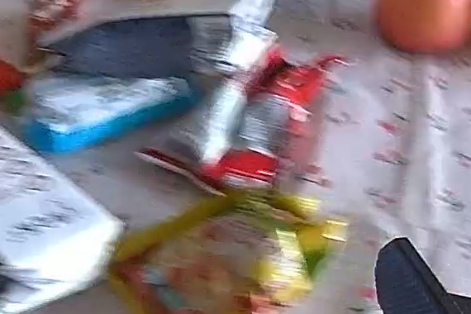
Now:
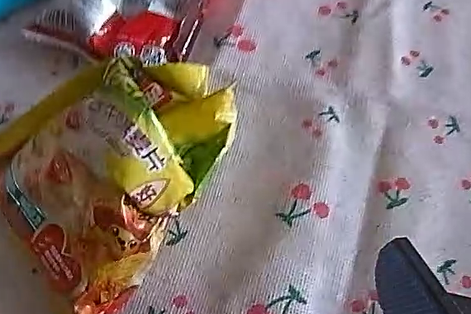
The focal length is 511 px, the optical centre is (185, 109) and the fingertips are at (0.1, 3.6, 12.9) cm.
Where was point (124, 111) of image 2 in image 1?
[265, 229]
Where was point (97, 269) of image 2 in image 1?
out of view
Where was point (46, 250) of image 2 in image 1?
out of view
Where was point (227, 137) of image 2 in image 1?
[326, 250]
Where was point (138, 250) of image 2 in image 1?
out of view
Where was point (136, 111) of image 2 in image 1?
[274, 230]
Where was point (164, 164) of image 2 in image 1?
[291, 267]
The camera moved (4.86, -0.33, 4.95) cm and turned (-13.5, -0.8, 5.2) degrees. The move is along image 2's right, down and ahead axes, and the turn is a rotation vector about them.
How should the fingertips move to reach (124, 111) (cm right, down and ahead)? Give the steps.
Same point in image 1: (265, 229)
Lens distortion: small
Corrected for the turn = (265, 229) rotated by (13.5, 0.8, -5.2) degrees = (275, 99)
Parallax in x = 275 − 124 = 151 px
Pixels from centre = 275 − 185 = 90 px
Depth = (focal length × move right − pixels from centre × move ahead) ÷ parallax = (511 × 4.86 − 90 × 4.95) ÷ 151 = (2483.46 − 445.5) ÷ 151 = 2037.96 ÷ 151 = 13.5 cm
Right of the camera = (x − centre x) × depth ÷ focal length = (124 − 185) × 13.5 ÷ 511 = -1.6 cm
Down from the camera = (y − centre y) × depth ÷ focal length = (111 − 109) × 13.5 ÷ 511 = 0.1 cm
From the fingertips = (right, down, depth) − fingertips = (-1.6, 0.1, 13.5) − (0.1, 3.6, 12.9) = (-1.7, -3.5, 0.6) cm
Between the fingers? no
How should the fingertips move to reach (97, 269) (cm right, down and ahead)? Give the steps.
Same point in image 1: out of view, so can't triangulate
Depth by eye ≈ 13.2 cm
Right of the camera ≈ -2.4 cm
Down from the camera ≈ 4.4 cm
From the fingertips = (right, down, depth) − fingertips = (-2.4, 4.4, 13.2) − (0.1, 3.6, 12.9) = (-2.5, 0.8, 0.3) cm
Between the fingers? maybe
